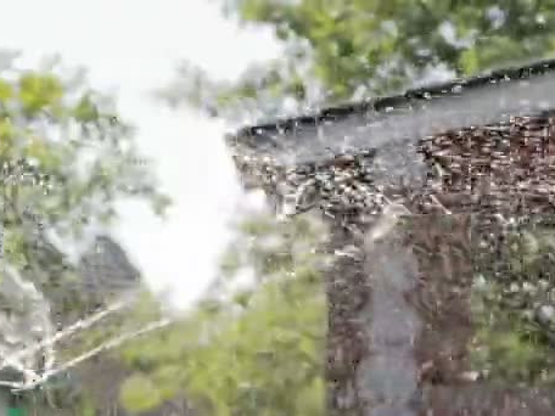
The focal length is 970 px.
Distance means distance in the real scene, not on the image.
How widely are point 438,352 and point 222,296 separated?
42.9 ft

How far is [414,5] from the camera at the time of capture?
16397mm

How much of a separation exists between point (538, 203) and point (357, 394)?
8.13 ft

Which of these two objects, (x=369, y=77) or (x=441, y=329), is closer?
(x=441, y=329)

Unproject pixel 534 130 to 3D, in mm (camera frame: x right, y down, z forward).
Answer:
(1212, -364, 4548)

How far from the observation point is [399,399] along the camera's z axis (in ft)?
15.2

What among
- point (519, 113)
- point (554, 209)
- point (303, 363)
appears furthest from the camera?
point (303, 363)

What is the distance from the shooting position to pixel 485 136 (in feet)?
15.3

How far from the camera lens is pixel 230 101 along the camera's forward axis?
19459mm

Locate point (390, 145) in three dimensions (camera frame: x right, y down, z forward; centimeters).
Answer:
(55, -31, 476)

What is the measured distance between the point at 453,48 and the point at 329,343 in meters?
12.1

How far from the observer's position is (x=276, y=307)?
51.9 feet

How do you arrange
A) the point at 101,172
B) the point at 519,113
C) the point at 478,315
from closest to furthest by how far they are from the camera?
1. the point at 519,113
2. the point at 478,315
3. the point at 101,172

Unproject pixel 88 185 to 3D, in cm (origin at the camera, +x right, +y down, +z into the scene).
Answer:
(-471, -56, 2423)

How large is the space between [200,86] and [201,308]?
4.89m

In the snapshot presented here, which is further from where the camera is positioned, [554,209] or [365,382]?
[554,209]

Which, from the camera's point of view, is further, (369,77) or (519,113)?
(369,77)

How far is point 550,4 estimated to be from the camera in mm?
15856

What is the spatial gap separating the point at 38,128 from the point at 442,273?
18.7 meters

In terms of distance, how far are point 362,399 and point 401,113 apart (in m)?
1.40

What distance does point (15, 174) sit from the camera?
73.8 ft

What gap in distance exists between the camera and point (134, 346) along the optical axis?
70.3 feet

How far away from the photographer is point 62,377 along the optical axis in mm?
22598
